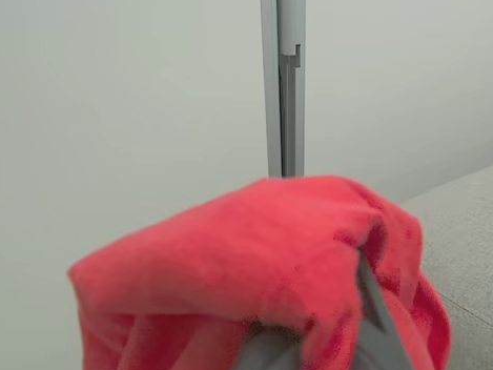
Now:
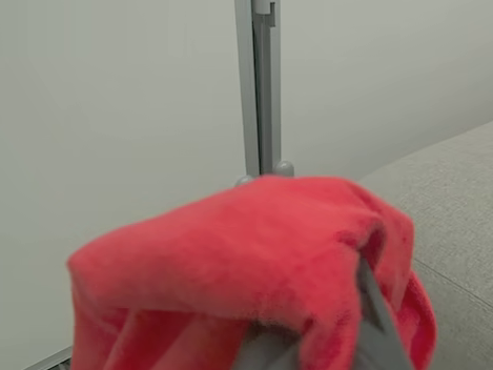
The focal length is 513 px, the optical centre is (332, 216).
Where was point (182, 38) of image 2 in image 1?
[212, 78]
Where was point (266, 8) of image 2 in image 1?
[291, 50]
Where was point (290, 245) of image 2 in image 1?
moved
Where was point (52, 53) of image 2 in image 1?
[91, 92]
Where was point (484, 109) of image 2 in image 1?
out of view
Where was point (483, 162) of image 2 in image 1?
out of view
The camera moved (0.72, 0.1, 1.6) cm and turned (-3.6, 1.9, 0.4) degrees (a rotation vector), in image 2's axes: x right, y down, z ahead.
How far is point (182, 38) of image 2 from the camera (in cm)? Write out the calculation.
In image 1: (212, 78)
Lens distortion: small
Without the rotation = (212, 78) rotated by (3.6, -1.9, -0.4) degrees = (190, 42)
Parallax in x = 190 − 182 = 8 px, too small to triangulate
Depth by eye ≈ 66.5 cm
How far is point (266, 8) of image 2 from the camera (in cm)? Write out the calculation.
In image 1: (291, 50)
Lens distortion: small
Without the rotation = (291, 50) rotated by (3.6, -1.9, -0.4) degrees = (271, 13)
Parallax in x = 271 − 266 = 5 px, too small to triangulate
Depth by eye ≈ 73.0 cm
